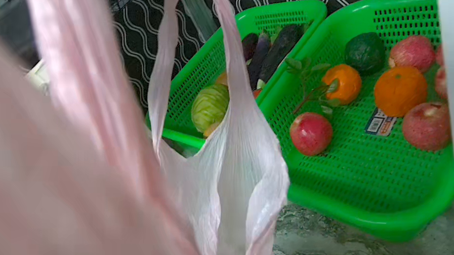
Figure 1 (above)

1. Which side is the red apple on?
right
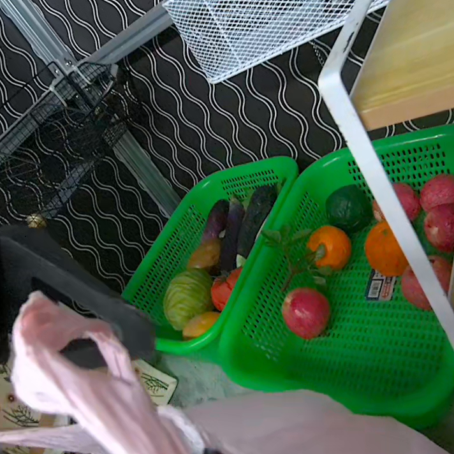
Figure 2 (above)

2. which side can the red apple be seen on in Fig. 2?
right
